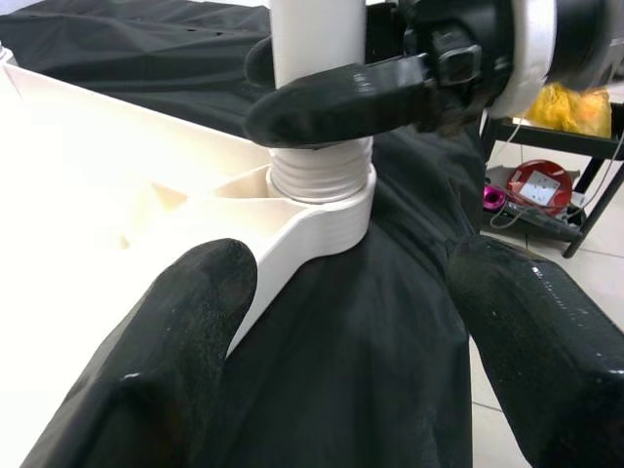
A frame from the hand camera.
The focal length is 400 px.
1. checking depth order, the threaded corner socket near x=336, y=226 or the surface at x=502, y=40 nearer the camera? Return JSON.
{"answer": "surface at x=502, y=40"}
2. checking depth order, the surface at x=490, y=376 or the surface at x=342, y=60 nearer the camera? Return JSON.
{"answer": "surface at x=490, y=376"}
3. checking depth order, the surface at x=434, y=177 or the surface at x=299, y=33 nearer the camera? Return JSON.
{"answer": "surface at x=299, y=33"}
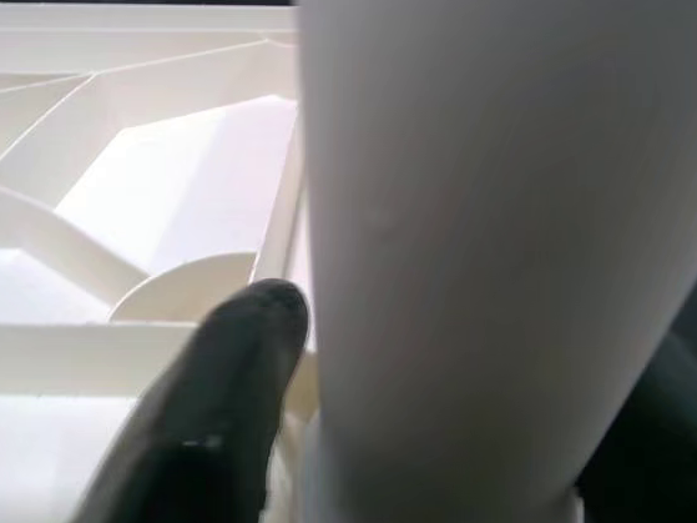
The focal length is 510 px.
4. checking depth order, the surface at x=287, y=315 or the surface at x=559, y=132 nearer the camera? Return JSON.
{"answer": "surface at x=559, y=132"}
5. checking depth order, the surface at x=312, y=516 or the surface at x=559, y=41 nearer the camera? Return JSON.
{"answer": "surface at x=559, y=41"}
